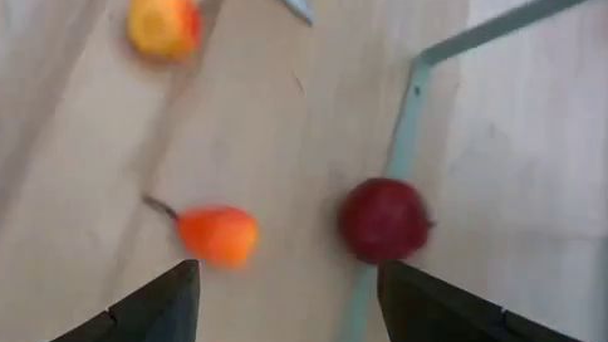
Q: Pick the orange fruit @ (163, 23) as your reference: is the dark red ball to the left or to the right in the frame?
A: Right.
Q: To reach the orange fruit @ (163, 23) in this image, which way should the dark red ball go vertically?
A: Up.
